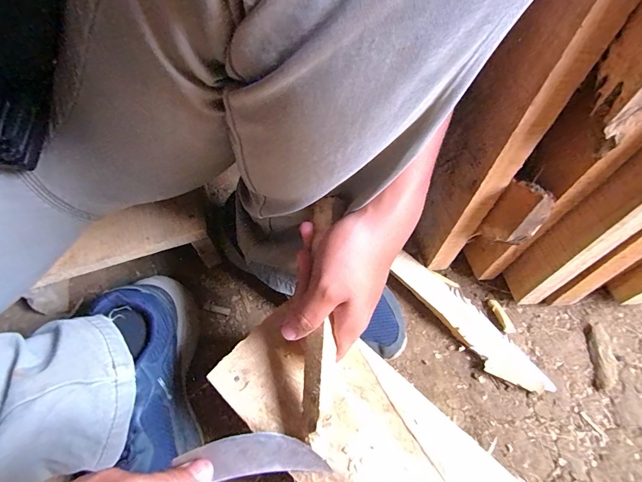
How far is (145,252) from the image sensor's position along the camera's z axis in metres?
0.411

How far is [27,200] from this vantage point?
0.948ft

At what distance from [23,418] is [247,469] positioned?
0.163 meters

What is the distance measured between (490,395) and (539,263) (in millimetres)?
166

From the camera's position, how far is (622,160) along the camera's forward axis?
31.1 cm

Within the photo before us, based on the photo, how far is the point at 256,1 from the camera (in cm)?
10.3

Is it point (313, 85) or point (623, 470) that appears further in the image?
point (623, 470)

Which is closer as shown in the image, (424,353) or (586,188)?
(586,188)

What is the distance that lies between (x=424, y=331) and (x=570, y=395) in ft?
0.569

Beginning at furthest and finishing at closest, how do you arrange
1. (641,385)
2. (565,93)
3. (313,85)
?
1. (641,385)
2. (565,93)
3. (313,85)

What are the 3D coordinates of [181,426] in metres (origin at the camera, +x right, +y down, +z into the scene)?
(-0.145, 0.192, 0.370)

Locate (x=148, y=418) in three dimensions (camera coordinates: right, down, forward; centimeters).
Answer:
(-16.4, 16.8, 33.8)

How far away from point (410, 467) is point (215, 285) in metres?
0.331

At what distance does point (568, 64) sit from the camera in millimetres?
258

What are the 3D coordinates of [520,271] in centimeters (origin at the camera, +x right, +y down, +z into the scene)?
(24.9, 3.8, 44.6)

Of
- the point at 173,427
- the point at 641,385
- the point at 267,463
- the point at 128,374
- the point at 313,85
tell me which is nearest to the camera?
the point at 313,85

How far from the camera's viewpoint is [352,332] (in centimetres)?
26.9

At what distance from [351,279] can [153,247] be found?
0.878 feet

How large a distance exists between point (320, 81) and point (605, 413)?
0.499 m

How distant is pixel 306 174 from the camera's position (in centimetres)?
18.7

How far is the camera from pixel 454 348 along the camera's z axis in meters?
0.452

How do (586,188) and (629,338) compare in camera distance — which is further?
(629,338)

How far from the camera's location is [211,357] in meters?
0.449
